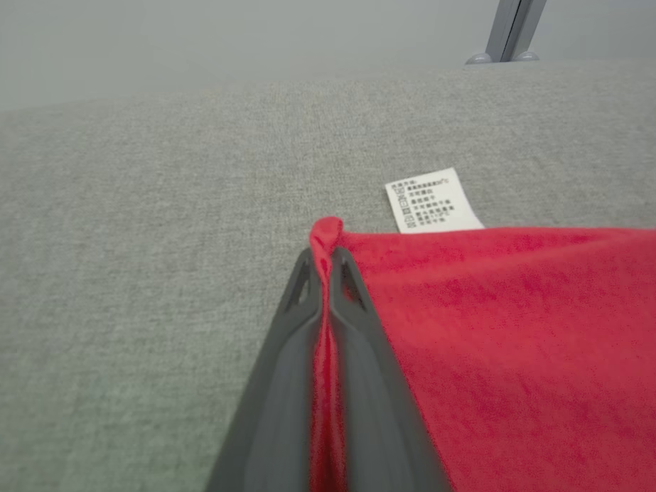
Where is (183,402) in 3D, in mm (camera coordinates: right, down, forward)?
(-37, 40, 90)

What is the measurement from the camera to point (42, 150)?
0.169m

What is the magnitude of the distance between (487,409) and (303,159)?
11.4cm

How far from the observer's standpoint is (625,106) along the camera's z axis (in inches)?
6.49

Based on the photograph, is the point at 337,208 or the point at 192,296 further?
the point at 337,208

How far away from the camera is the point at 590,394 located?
0.085m

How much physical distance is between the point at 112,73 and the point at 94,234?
1.673 ft

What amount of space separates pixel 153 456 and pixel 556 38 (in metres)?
0.637

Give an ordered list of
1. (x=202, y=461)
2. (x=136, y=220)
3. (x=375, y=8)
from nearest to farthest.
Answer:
(x=202, y=461), (x=136, y=220), (x=375, y=8)

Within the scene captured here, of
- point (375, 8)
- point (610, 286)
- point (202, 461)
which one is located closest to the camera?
point (202, 461)

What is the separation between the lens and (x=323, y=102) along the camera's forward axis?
0.183 m

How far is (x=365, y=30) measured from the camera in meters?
0.455

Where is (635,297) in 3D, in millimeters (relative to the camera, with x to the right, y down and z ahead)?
(92, 16, 100)

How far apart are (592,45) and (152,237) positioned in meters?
0.638

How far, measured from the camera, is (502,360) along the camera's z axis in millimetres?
91

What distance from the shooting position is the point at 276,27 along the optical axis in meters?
0.452

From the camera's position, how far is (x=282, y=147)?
0.517ft

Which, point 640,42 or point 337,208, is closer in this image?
point 337,208

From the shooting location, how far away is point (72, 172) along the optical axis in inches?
6.08

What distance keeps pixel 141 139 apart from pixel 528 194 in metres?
0.175

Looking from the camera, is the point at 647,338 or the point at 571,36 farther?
the point at 571,36

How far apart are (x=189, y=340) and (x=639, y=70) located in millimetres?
282

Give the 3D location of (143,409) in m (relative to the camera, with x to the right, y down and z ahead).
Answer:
(-0.047, 0.042, 0.089)
